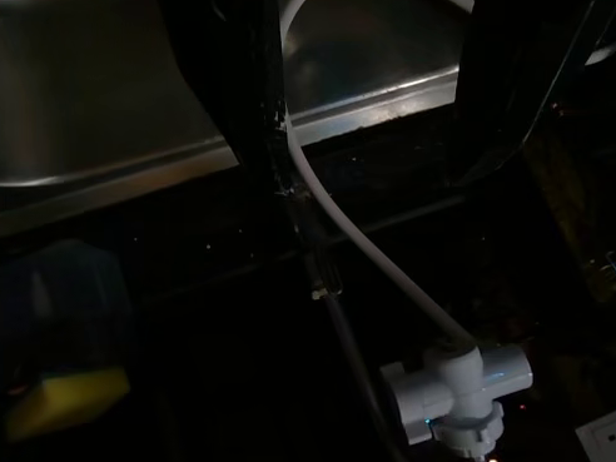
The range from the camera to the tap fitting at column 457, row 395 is 26.7 centimetres.
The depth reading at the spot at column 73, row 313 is 41.2 centimetres.
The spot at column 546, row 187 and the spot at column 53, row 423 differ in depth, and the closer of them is the spot at column 53, row 423.
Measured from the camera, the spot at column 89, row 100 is 41.7 centimetres away.
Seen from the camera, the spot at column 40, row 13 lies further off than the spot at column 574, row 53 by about 35.9 centimetres.
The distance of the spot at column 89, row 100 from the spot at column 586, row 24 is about 42.0 centimetres.
